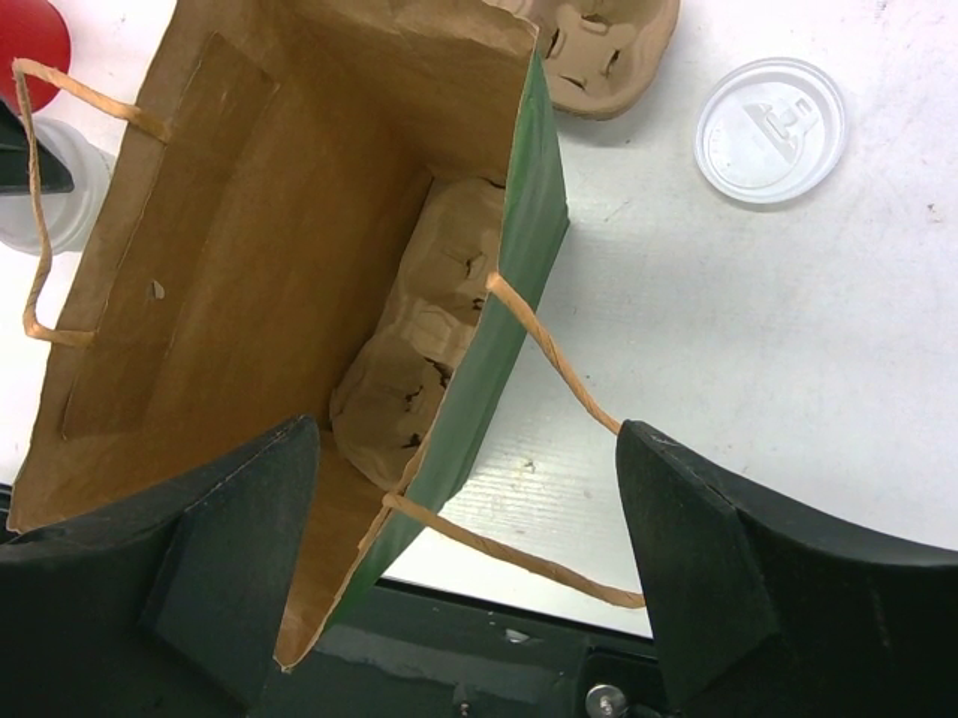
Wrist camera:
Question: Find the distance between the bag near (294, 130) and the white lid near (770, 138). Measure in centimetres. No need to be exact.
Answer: About 31 cm.

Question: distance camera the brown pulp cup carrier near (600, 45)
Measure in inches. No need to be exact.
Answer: About 16 in.

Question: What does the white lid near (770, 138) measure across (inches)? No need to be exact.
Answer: About 4 in.

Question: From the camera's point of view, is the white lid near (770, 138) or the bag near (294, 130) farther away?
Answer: The white lid.

